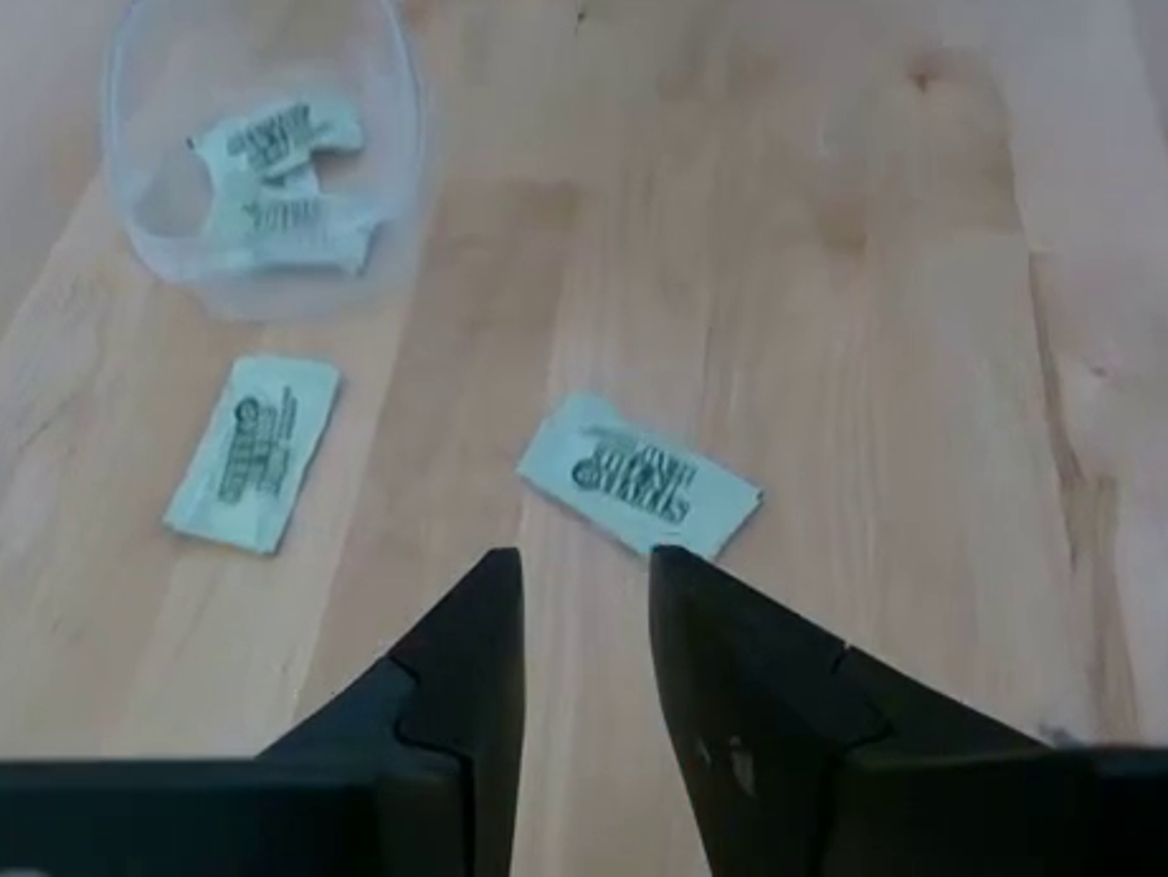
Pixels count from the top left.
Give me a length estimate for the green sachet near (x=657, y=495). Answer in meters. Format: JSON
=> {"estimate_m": 0.059}
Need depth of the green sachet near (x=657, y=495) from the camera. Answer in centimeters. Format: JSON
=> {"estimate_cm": 22.1}
